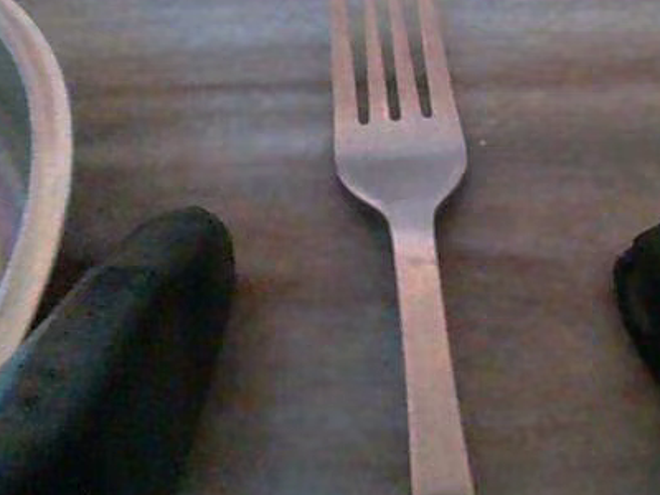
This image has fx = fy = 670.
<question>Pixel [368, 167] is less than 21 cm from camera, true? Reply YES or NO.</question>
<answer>YES</answer>
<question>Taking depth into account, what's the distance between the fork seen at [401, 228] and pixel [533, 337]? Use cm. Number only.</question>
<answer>2.5</answer>
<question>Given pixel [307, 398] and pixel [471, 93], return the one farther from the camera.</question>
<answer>pixel [471, 93]</answer>
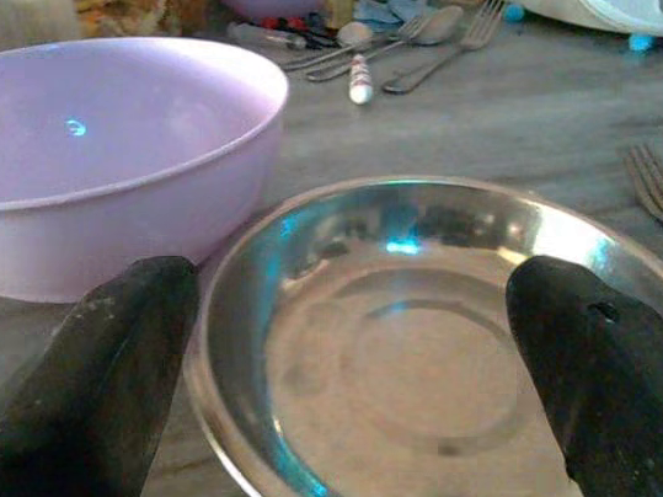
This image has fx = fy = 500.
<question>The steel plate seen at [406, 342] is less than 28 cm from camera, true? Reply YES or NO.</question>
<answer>YES</answer>
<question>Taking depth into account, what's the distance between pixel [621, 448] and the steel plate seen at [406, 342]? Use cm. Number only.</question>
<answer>9.9</answer>
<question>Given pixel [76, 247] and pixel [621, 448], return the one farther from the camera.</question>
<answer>pixel [76, 247]</answer>
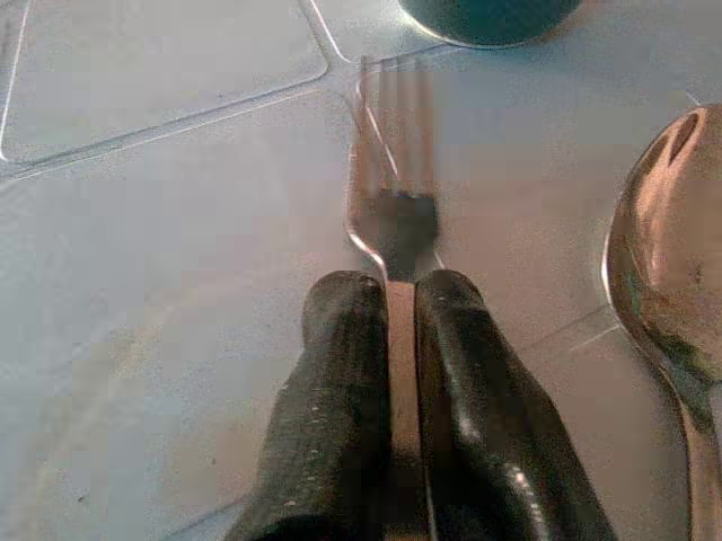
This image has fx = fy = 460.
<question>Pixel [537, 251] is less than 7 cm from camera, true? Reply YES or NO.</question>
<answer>NO</answer>
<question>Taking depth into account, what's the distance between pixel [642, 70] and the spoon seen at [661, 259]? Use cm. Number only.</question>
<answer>8.4</answer>
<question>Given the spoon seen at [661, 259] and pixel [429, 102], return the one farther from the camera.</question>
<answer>pixel [429, 102]</answer>
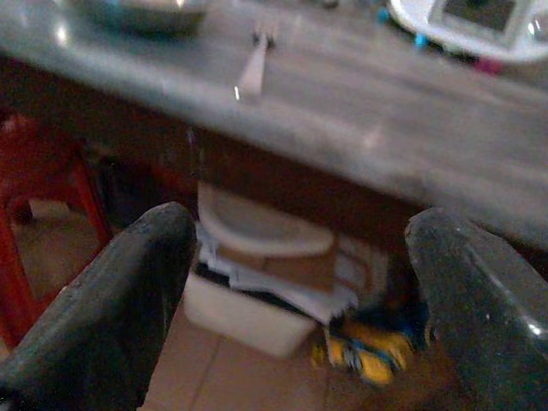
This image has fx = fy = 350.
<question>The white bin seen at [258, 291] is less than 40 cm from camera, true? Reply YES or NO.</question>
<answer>NO</answer>
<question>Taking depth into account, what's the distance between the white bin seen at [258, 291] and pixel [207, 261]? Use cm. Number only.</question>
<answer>12.7</answer>
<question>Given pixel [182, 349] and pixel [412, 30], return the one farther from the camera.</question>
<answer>pixel [182, 349]</answer>
